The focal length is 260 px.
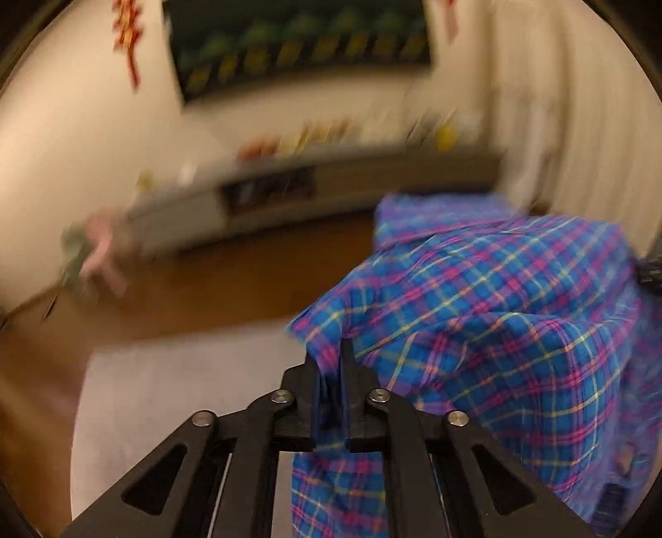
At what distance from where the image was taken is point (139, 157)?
107.5 cm

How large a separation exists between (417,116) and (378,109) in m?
0.270

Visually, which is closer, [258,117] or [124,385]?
[124,385]

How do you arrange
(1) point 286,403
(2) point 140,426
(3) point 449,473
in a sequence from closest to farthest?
(3) point 449,473, (1) point 286,403, (2) point 140,426

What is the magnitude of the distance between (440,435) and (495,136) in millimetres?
1834

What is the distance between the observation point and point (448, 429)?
0.202 ft

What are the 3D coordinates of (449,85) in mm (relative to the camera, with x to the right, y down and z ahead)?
(786, -1268, 1112)

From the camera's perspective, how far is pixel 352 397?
3.28 inches

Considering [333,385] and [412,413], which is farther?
[333,385]

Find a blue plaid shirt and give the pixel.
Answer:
(497, 314)

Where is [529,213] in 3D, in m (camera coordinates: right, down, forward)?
(1.474, -0.502, 1.360)

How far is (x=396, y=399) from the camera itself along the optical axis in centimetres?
7.8

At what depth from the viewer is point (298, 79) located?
1.022 meters

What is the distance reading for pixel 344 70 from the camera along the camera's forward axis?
102.1 cm

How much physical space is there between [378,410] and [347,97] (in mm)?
1510

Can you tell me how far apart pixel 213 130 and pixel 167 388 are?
1316 mm

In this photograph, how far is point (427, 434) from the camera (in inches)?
2.58

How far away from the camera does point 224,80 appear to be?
92.6cm
